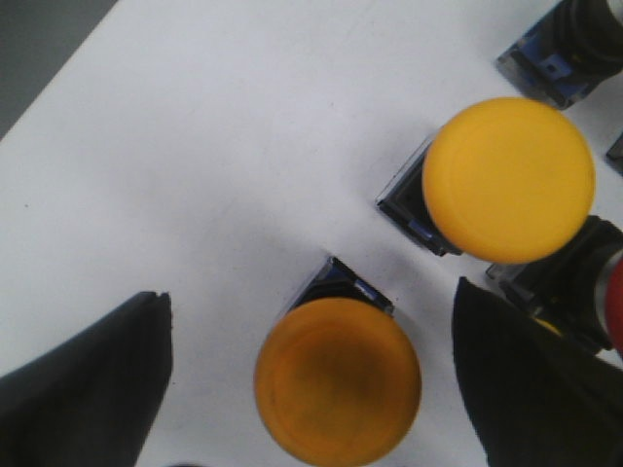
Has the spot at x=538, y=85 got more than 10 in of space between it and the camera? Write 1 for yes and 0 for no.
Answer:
0
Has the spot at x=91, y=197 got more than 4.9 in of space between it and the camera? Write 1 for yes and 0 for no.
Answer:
1
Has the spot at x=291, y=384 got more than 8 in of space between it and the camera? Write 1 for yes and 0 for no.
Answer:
0
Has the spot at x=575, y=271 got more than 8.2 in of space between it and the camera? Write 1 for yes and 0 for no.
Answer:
0
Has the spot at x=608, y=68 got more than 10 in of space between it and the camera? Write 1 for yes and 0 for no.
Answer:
0
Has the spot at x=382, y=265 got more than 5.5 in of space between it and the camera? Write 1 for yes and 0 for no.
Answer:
1
